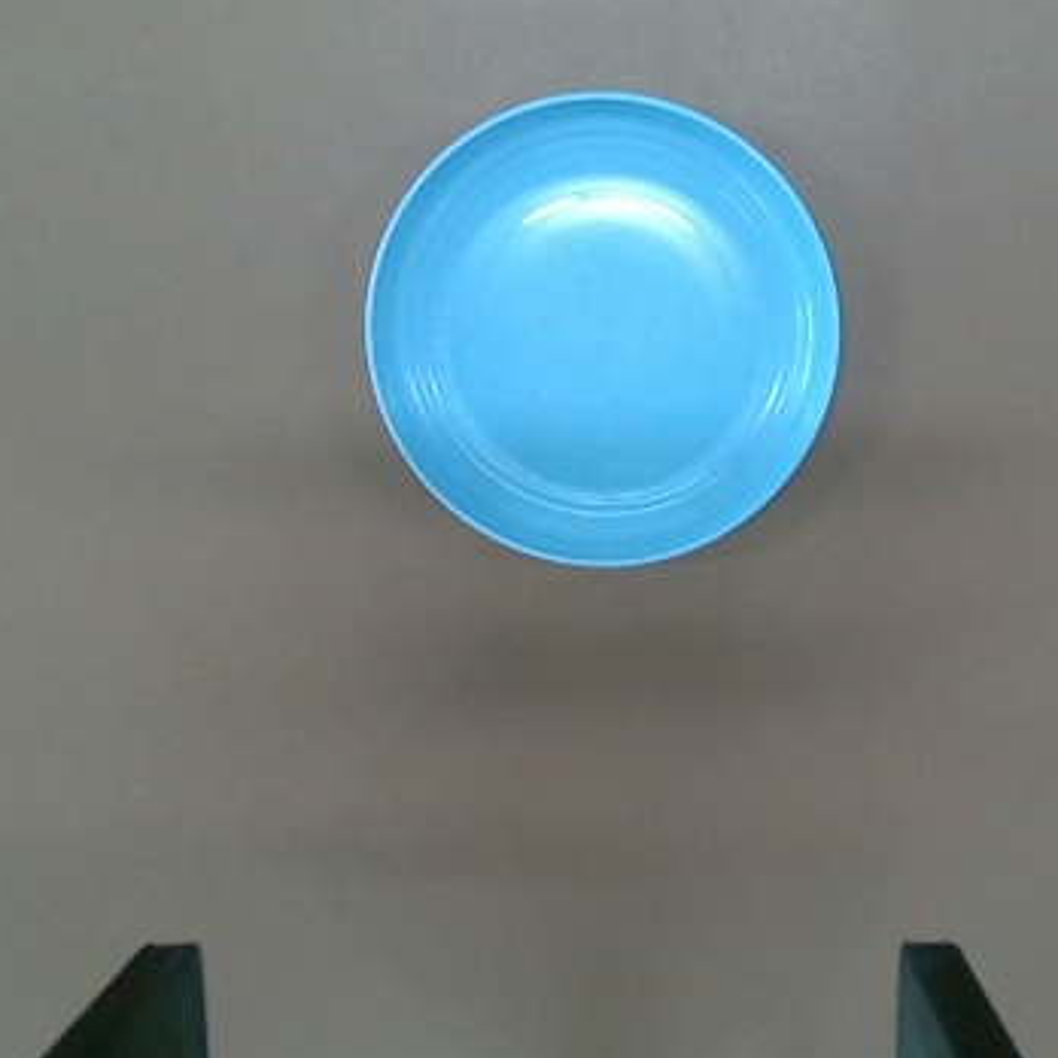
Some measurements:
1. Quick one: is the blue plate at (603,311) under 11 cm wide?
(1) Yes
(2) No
(2) No
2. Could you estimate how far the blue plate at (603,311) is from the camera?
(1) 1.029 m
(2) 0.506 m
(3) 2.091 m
(2) 0.506 m
